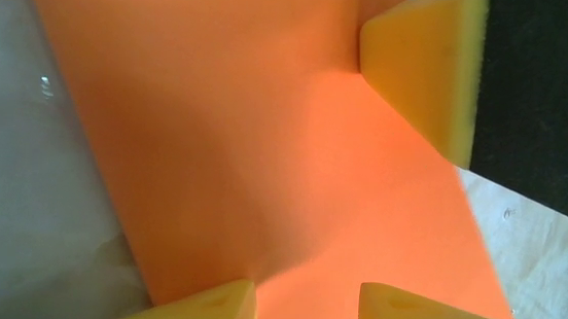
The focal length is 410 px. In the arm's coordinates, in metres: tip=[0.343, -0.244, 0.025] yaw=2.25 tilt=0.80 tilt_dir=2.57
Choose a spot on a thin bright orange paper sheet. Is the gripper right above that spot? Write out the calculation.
Thin bright orange paper sheet: at (203, 21)
Spot straight below the gripper: (281, 284)
Gap right in the picture ≈ -0.018 m
Gap up in the picture ≈ 0.062 m
Picture right, in the arm's axes = (cos(yaw), sin(yaw)) = (cos(2.25), sin(2.25)) = (-0.628, 0.778)
Picture up, in the arm's axes = (-sin(yaw), cos(yaw)) = (-0.778, -0.628)
Move = gap right · picture right + gap up · picture up = -0.018 · (-0.628, 0.778) + 0.062 · (-0.778, -0.628) = (-0.037, -0.053) m
Goal = tip + move = (0.343, -0.244) + (-0.037, -0.053) = (0.306, -0.297) m
Distance to move = √((-0.037)² + (-0.053)²) = 0.065 m
Lined up (within 0.02 m)? 0.065 ≥ 0.02, so no
